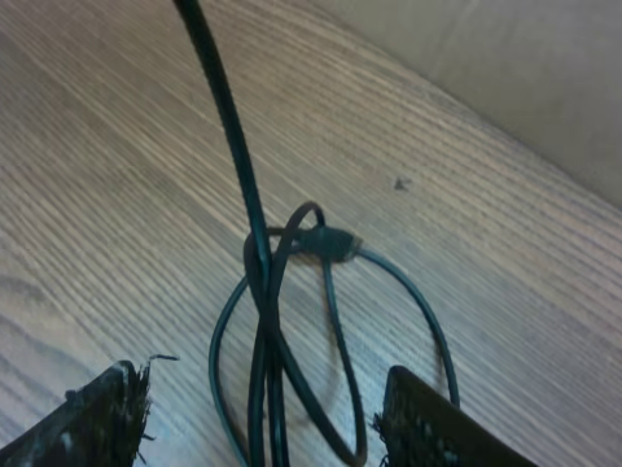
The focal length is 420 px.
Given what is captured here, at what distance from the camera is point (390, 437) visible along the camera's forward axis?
0.304 feet

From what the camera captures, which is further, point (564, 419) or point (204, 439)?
point (564, 419)

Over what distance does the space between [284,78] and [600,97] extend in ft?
0.569

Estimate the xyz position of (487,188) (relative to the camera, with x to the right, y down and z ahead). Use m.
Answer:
(0.104, -0.026, 0.259)

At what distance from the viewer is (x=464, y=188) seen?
10.13 inches

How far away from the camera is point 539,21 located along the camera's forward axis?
0.218 m

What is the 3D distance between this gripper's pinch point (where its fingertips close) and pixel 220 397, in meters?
0.120

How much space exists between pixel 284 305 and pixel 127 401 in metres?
0.146

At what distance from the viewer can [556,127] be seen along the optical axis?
253 millimetres

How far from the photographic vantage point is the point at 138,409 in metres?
0.084

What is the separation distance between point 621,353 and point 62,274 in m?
0.295

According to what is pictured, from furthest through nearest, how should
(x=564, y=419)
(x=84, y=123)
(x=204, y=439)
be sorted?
1. (x=84, y=123)
2. (x=564, y=419)
3. (x=204, y=439)

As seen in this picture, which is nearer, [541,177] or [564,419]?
[564,419]

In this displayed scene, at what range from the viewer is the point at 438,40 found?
0.260 meters

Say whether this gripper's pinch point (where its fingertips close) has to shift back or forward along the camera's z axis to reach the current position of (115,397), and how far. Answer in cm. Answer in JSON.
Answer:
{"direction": "back", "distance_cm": 2.3}

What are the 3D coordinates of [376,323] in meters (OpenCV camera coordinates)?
(0.033, 0.047, 0.223)

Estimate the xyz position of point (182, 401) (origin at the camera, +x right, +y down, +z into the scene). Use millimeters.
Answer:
(-63, 81, 198)

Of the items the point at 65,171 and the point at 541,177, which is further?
the point at 541,177

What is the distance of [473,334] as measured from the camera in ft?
0.745

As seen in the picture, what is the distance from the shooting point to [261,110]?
26.2cm

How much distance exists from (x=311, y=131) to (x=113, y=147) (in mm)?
121

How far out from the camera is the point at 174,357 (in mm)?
205

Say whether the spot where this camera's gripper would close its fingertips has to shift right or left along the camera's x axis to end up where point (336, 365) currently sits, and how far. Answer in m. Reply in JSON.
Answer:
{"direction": "right", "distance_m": 0.022}

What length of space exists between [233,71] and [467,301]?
198 mm

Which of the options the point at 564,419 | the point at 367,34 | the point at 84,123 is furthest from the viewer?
the point at 367,34

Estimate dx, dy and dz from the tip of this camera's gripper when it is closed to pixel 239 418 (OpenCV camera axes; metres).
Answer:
(-0.025, 0.054, 0.105)

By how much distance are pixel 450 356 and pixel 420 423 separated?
155mm
